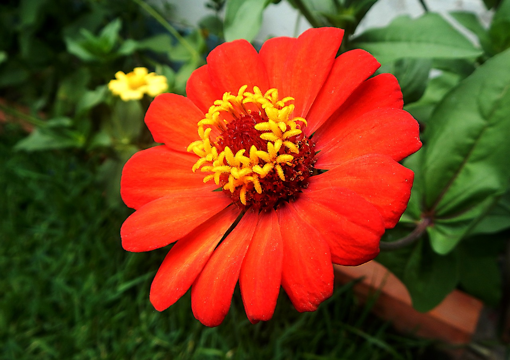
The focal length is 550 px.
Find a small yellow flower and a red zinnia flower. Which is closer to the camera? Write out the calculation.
Small yellow flower: pixel (137, 84), depth ~ 24.1 cm
Red zinnia flower: pixel (269, 174), depth ~ 12.3 cm
Comparison: 12.3 < 24.1
Closer to the camera: red zinnia flower
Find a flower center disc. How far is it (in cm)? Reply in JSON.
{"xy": [254, 148], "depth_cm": 12.0}
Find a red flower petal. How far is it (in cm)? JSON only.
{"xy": [222, 274], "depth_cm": 11.1}
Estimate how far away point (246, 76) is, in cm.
12.8
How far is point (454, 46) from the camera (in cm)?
14.2
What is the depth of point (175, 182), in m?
0.13
